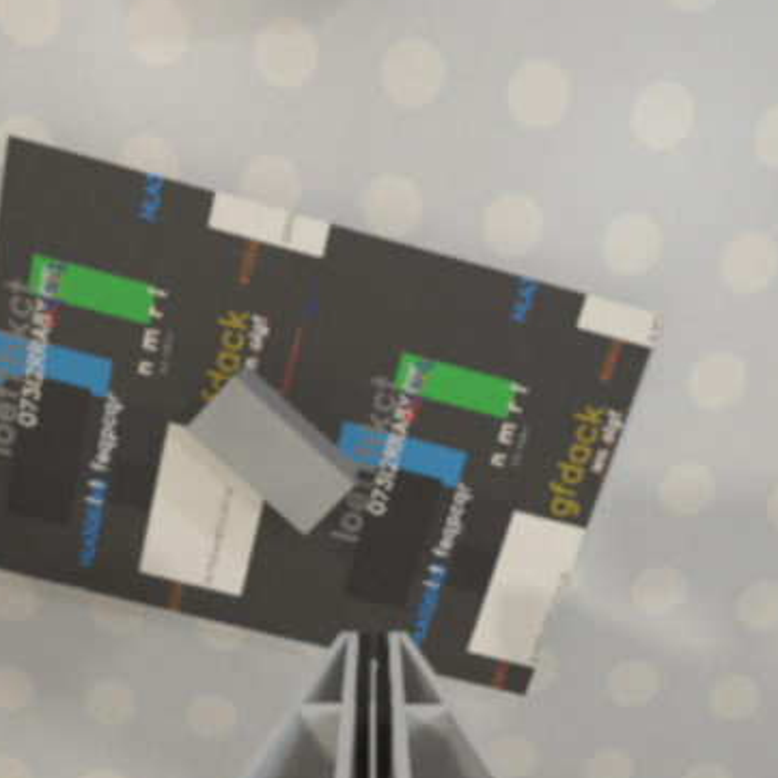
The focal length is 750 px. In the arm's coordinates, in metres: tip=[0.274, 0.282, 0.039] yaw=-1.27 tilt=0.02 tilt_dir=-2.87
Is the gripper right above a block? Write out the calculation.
Block: pixel (274, 449)
Spot straight below the gripper: (374, 465)
Offset right in the picture ≈ -0.030 m
Offset up in the picture ≈ 0.011 m
Picture right, in the arm's axes = (cos(yaw), sin(yaw)) = (cos(-1.27), sin(-1.27)) = (0.296, -0.955)
Picture up, in the arm's axes = (-sin(yaw), cos(yaw)) = (0.955, 0.296)
Move = offset right × picture right + offset up × picture up = -0.030 × (0.296, -0.955) + 0.011 × (0.955, 0.296) = (0.002, 0.032) m
Target = tip + move = (0.274, 0.282) + (0.002, 0.032) = (0.276, 0.314) m
Distance to move = √(0.002² + 0.032²) = 0.032 m
Lined up (within 0.02 m)? 0.032 ≥ 0.02, so no
